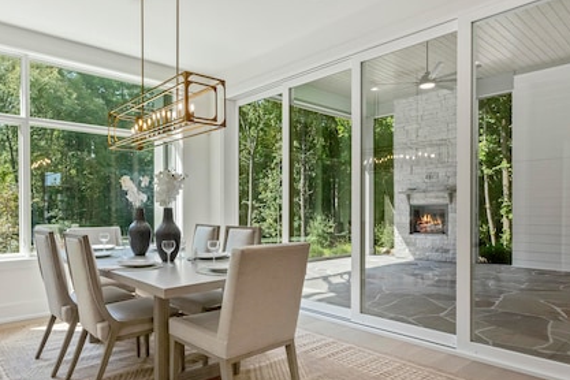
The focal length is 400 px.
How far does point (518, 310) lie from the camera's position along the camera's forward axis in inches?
119

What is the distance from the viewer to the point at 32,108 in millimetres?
3919

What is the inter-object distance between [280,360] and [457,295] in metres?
1.40

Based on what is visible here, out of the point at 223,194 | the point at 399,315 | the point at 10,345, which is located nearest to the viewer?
the point at 10,345

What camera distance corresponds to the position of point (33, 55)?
3.90 metres

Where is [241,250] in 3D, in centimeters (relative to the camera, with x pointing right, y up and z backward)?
(-21, -28, -183)

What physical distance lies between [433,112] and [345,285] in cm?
178

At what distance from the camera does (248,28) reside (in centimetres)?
409

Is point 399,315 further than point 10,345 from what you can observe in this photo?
Yes

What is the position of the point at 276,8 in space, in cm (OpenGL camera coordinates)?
(-9, 163, -373)

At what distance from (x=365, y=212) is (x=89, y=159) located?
120 inches

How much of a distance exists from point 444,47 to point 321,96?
1290 mm

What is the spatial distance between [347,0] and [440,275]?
96.6 inches

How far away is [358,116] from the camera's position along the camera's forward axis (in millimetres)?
3902

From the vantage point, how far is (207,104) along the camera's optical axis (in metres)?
5.50

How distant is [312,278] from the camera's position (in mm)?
4387

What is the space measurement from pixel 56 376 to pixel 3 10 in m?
3.20

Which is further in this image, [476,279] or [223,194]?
[223,194]

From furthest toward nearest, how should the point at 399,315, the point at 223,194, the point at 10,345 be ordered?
the point at 223,194 → the point at 399,315 → the point at 10,345

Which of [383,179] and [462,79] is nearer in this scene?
[462,79]

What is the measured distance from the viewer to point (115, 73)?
4.53 meters

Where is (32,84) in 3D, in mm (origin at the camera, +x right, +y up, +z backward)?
(-2633, 1101, -3939)

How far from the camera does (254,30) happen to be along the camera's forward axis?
4.16 m
